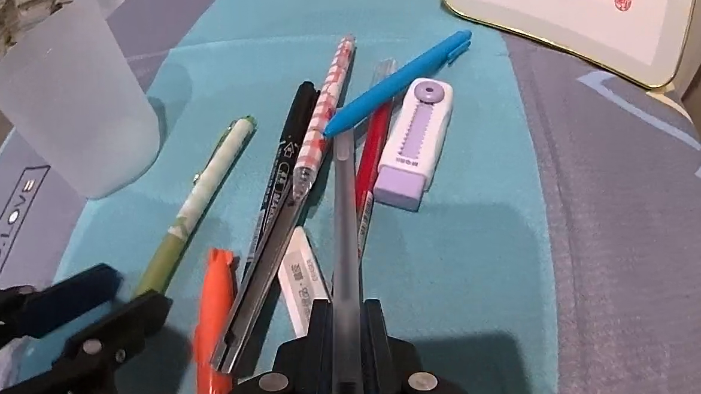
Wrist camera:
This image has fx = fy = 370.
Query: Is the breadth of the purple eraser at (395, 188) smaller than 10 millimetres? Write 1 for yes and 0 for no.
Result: 0
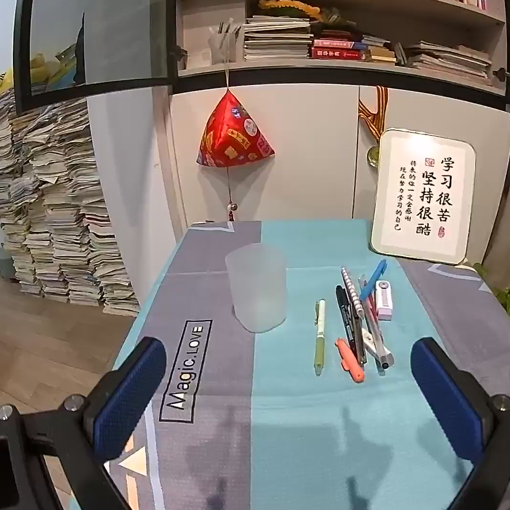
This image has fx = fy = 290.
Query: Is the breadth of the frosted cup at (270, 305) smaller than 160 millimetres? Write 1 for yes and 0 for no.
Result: 1
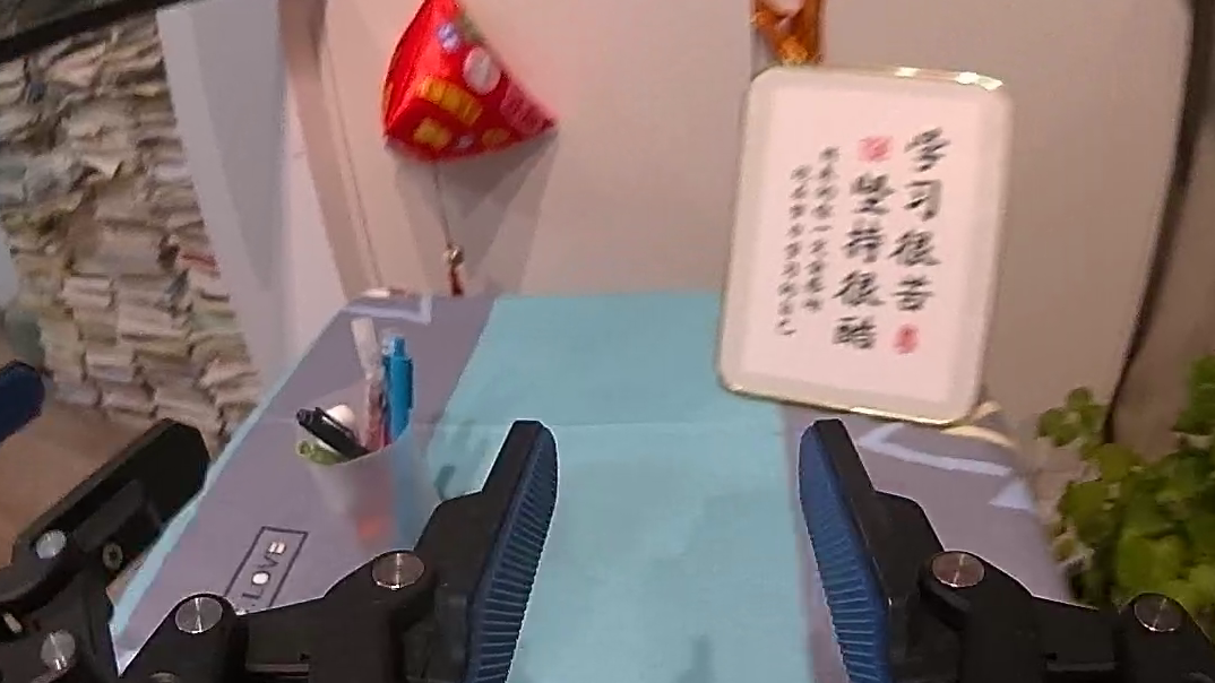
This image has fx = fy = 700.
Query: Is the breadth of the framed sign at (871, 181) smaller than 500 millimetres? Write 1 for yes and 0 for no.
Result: 1
